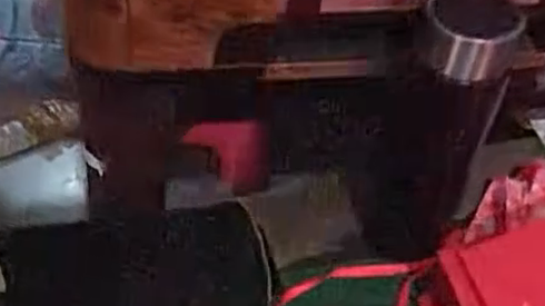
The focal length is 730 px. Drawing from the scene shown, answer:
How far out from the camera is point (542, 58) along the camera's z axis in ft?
1.86

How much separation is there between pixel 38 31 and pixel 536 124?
489 millimetres

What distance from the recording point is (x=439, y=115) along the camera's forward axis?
616mm

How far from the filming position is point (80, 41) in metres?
0.55

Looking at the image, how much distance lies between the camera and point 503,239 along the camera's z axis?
511 millimetres

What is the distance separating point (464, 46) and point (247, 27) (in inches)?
5.28

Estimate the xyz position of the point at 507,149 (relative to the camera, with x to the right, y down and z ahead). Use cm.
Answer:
(21.3, -0.1, 72.8)

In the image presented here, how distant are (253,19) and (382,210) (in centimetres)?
27.0

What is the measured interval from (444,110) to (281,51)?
16.2 cm

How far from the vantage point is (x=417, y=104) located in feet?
2.01

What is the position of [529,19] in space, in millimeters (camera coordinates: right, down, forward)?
(170, -89, 543)

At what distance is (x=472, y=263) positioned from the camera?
509mm

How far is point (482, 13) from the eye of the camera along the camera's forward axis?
1.678 ft

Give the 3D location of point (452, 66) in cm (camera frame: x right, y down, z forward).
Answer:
(10.6, -5.2, 47.7)

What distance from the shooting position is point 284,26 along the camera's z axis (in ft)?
1.63

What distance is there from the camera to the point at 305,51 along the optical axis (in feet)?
1.69
